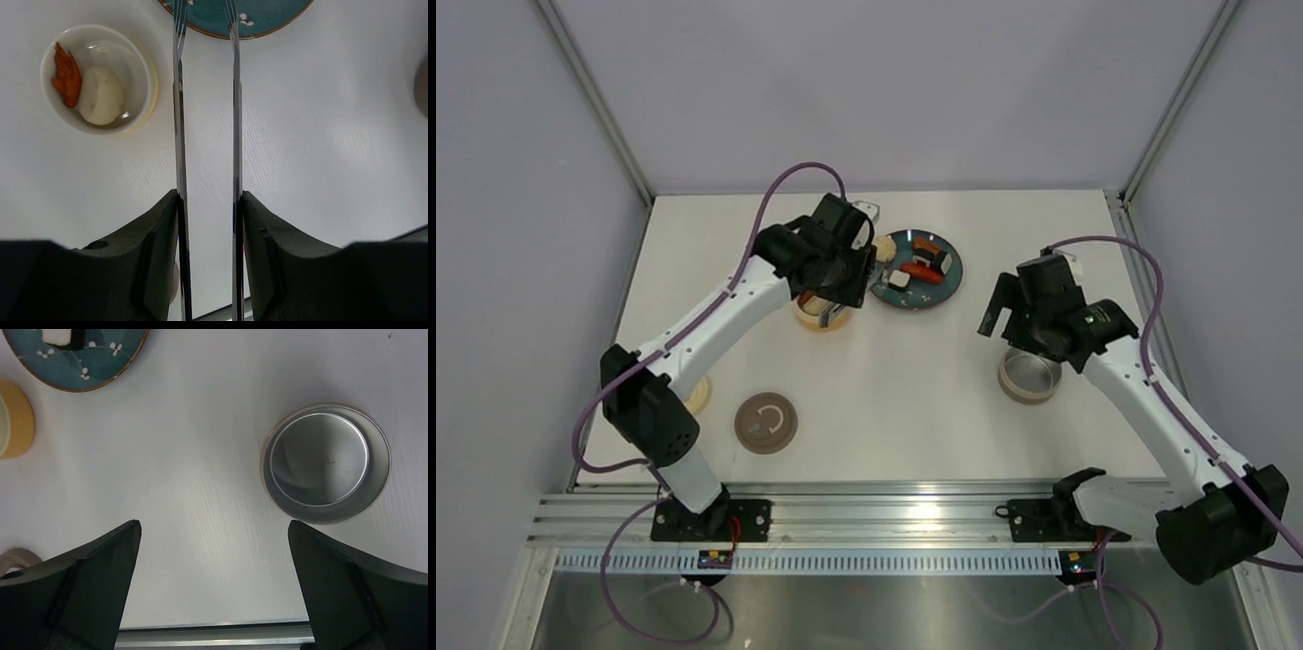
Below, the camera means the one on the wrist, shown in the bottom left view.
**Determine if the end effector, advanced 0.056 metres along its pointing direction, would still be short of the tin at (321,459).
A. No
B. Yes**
B

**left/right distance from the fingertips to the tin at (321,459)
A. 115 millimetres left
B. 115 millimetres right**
B

